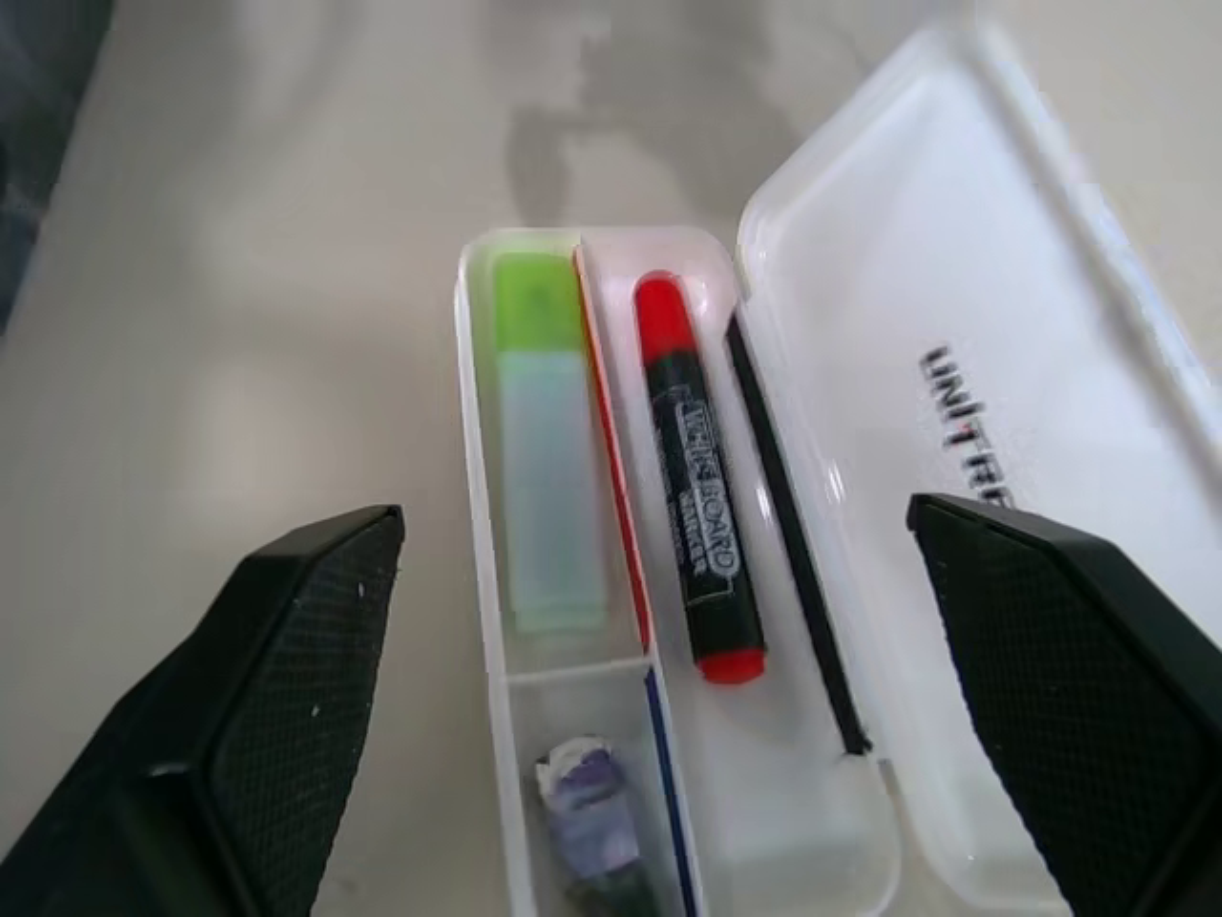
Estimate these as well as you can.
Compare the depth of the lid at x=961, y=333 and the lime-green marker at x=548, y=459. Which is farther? The lime-green marker.
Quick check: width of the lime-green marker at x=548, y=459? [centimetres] 2.6 centimetres.
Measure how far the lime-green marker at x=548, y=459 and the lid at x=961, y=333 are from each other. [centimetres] 11.2 centimetres.
